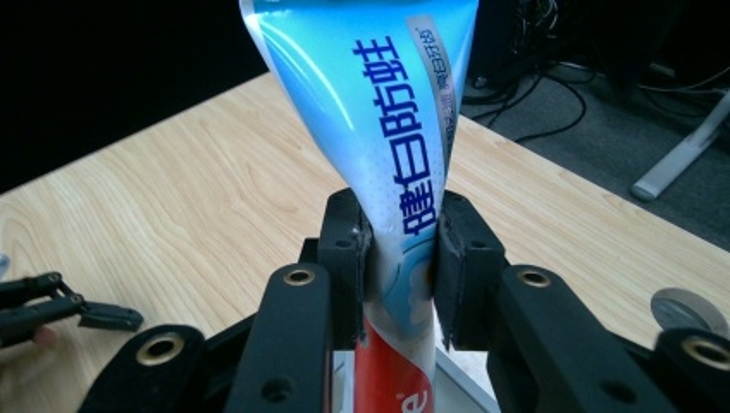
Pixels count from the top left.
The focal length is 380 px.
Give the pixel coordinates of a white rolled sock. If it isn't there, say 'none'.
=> none
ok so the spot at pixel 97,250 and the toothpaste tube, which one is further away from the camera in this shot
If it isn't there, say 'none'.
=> spot at pixel 97,250
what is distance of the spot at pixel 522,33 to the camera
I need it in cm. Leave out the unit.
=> 148.1
